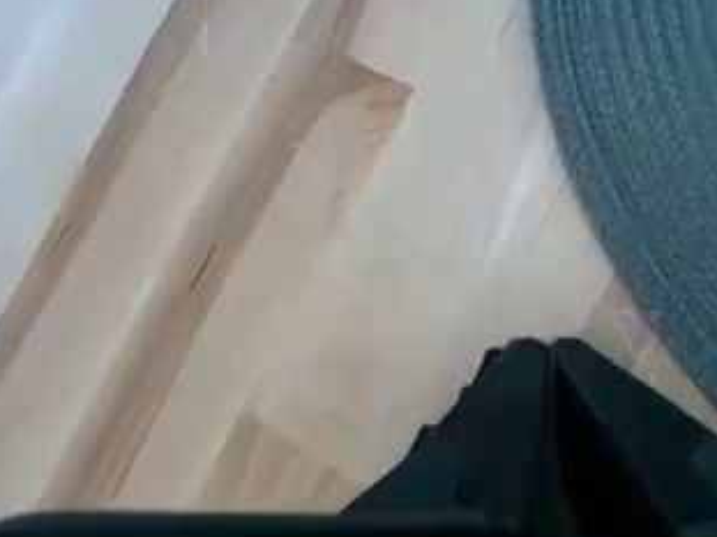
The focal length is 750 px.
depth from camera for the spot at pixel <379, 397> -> 19.7cm
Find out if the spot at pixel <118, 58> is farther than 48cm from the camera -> nope
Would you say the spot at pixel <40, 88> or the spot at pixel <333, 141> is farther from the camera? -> the spot at pixel <40, 88>
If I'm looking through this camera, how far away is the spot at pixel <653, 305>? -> 17.4cm
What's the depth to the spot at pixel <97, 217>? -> 23.9cm
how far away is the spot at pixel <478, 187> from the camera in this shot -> 19.6cm
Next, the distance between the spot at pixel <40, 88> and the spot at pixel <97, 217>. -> 5.2cm
